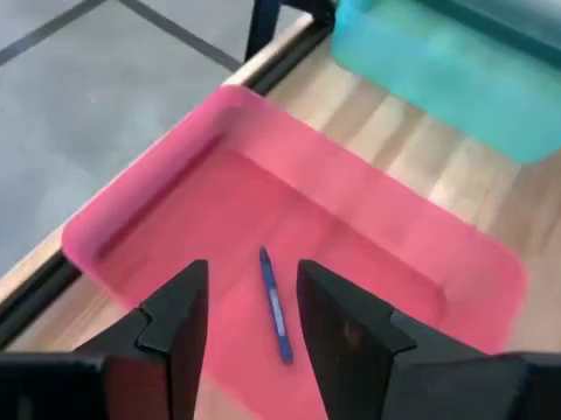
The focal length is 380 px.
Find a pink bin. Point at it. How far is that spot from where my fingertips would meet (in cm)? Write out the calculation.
Where the fingertips would meet: at (259, 279), depth ≈ 11.0 cm
Pink bin: at (243, 182), depth ≈ 33.8 cm
Ahead = object depth - fingertip depth = 33.8 - 11.0 = 22.8 cm
Right of the fingertips ≈ 0.7 cm
Down from the fingertips ≈ -4.7 cm
Distance = √(ahead² + right² + down²) = √(22.8² + 0.7² + (-4.7)²) = 23.3 cm
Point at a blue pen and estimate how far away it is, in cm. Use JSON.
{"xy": [283, 340], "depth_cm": 27.3}
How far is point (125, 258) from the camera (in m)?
0.300
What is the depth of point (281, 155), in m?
0.330
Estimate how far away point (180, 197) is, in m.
0.327
